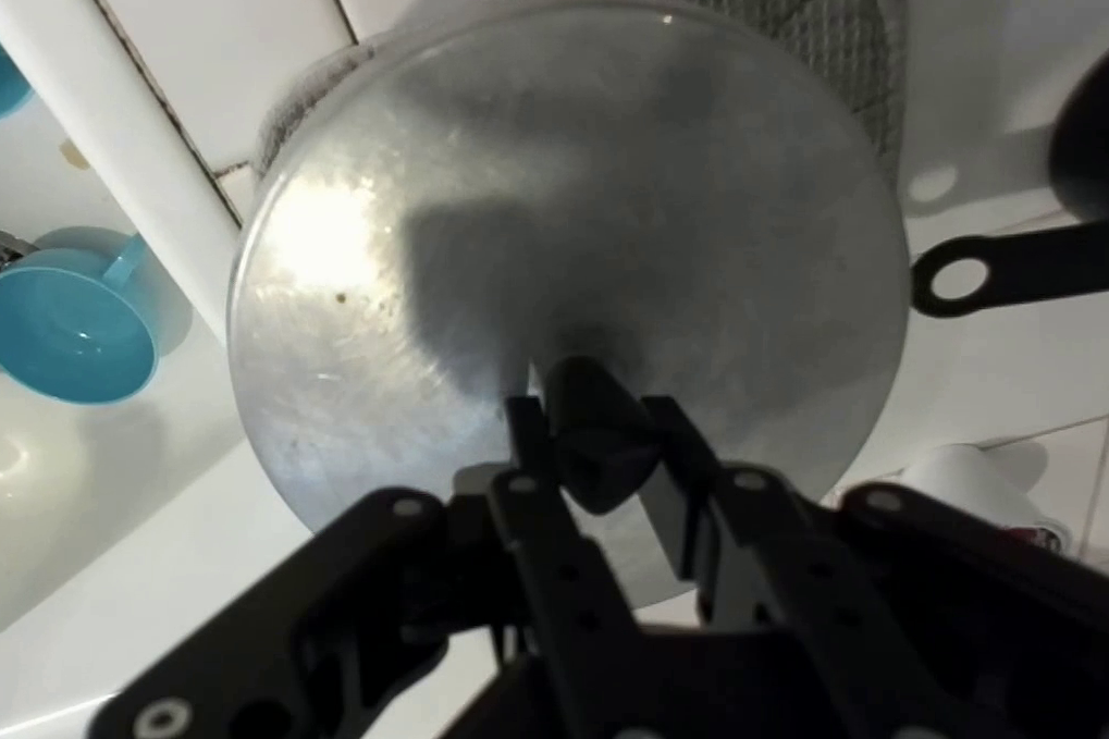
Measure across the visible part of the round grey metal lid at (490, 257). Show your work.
Real span ≈ 13.7 cm
Opposite edges: (236, 274), (902, 232)
Apparent span = √((902 - 236)² + (274 - 232)²) = 667 px
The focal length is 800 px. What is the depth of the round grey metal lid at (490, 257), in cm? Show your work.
Depth = focal length × real span / apparent span = 800 × 13.7 / 667 = 16.4 cm
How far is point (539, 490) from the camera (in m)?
0.125
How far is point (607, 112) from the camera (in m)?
0.150
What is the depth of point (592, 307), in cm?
16.9
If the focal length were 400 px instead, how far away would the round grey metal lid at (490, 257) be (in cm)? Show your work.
Depth = focal length × real span / apparent span = 400 × 13.7 / 667 = 8.2 cm
